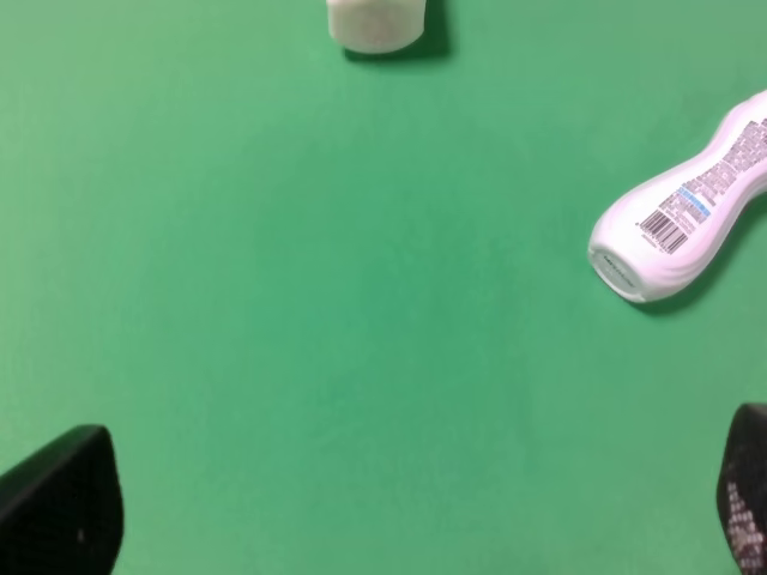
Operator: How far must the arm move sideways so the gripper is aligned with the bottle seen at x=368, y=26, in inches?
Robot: left 0.5 inches
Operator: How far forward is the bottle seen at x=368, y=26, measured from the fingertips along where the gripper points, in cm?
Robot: 27.6 centimeters
